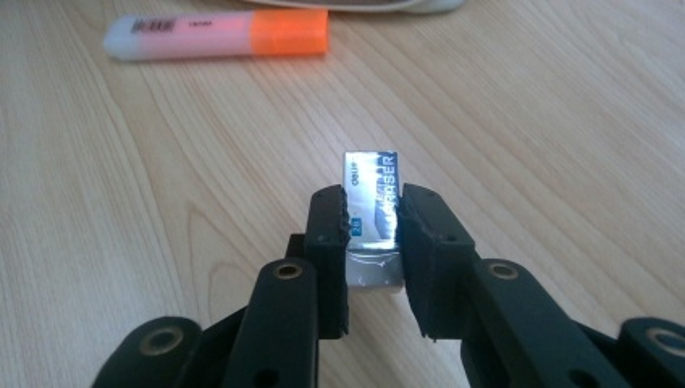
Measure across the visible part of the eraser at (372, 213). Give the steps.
Actual size ≈ 3.4 cm
Edge pixels: (370, 152), (375, 287)
Apparent size = √((375 - 370)² + (287 - 152)²) = 135 px
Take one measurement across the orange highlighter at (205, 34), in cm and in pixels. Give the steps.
Actual size ≈ 11.7 cm
Edge pixels: (105, 38), (326, 31)
Apparent size = √((326 - 105)² + (38 - 31)²) = 221 px
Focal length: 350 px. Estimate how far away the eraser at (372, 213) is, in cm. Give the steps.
Distance = focal length × actual size / apparent size = 350 × 3.4 / 135 = 8.8 cm
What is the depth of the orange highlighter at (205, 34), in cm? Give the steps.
Distance = focal length × actual size / apparent size = 350 × 11.7 / 221 = 18.5 cm
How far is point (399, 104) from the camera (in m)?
0.173
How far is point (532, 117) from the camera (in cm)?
16.6
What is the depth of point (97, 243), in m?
0.146
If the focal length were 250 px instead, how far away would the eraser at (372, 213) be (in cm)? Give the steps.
Distance = focal length × actual size / apparent size = 250 × 3.4 / 135 = 6.3 cm
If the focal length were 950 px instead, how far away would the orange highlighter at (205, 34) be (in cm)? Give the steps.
Distance = focal length × actual size / apparent size = 950 × 11.7 / 221 = 50.3 cm
